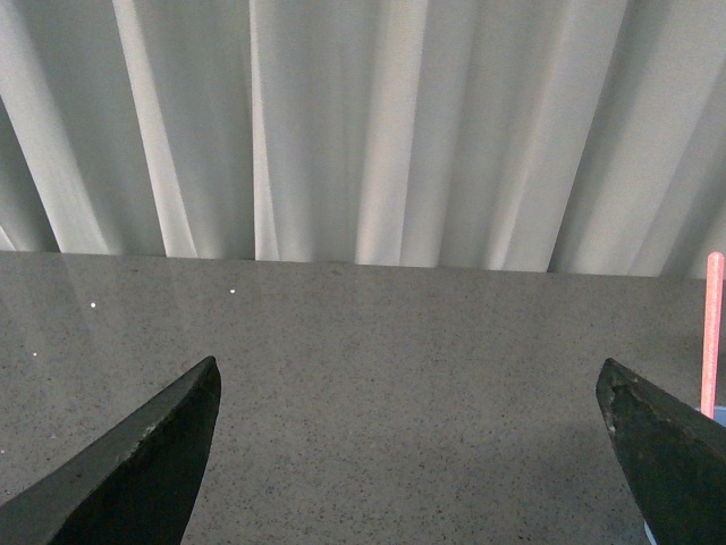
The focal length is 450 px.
From the camera's point of view, is the spot at (150, 414) or the white curtain at (364, 125) farther away? Format: JSON
Answer:
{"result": "white curtain at (364, 125)"}
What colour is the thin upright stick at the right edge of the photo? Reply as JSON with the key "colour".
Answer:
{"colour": "pink"}
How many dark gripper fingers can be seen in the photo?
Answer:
There are two dark gripper fingers.
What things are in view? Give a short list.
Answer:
Curtain, speckled surface, gripper fingers, thin stick, partly hidden blue object
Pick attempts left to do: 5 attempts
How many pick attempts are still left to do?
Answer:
There are 5 attempts left to do.
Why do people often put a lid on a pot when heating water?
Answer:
A lid keeps heat in, so the water boils sooner.
